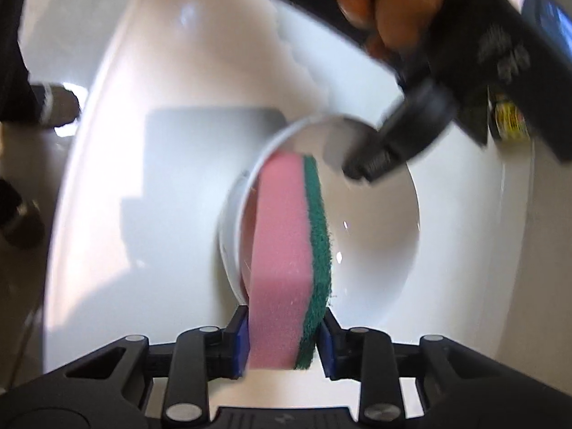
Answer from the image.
Does the white ceramic bowl at [372, 221] come after or before the image centre in a left-to-right scan?
Answer:
after
To keep a napkin apart from the white ceramic bowl at [372, 221], which side of the photo, left or right, should it be placed on?
Answer:
left
